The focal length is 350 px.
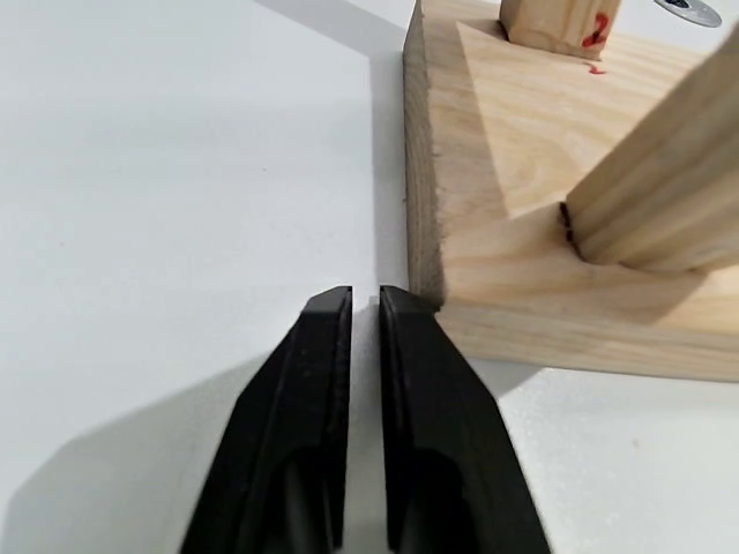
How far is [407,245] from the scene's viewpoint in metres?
0.126

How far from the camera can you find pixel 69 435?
8.6 cm

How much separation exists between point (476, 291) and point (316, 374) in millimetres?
39

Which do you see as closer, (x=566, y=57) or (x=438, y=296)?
(x=438, y=296)

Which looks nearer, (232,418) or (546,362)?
(232,418)

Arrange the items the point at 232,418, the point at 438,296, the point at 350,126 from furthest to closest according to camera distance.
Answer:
1. the point at 350,126
2. the point at 438,296
3. the point at 232,418

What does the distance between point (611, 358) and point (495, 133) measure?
0.252ft

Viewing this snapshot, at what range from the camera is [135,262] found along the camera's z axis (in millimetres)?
110

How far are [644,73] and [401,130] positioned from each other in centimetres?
12.2

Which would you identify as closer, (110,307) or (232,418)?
(232,418)

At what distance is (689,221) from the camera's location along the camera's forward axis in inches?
2.78

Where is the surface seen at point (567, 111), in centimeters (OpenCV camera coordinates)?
(7.6, -6.6, 13.4)

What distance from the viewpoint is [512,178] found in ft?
0.334

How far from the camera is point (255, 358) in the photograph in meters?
0.100

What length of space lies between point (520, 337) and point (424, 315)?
0.095 ft

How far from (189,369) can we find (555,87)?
0.170 meters

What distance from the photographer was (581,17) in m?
0.154

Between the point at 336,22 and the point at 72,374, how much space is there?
0.689 feet

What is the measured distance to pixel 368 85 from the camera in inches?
6.81

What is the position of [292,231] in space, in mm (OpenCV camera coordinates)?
(-26, -19, 123)

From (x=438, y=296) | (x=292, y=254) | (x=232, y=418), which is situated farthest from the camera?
(x=292, y=254)

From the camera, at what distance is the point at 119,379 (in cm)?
9.4

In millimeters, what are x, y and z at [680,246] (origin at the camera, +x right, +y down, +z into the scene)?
(69, -8, 77)
